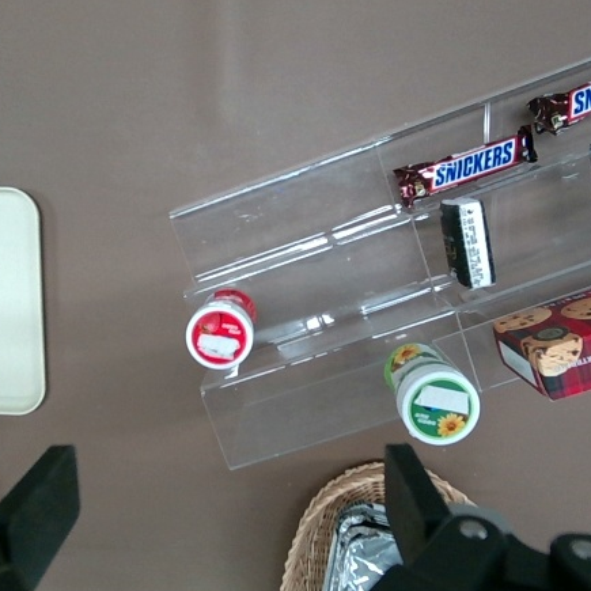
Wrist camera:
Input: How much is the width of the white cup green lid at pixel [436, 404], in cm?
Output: 4.7 cm
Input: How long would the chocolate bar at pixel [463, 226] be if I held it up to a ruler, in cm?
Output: 7.3 cm
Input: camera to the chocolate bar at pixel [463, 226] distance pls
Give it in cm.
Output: 42.7 cm
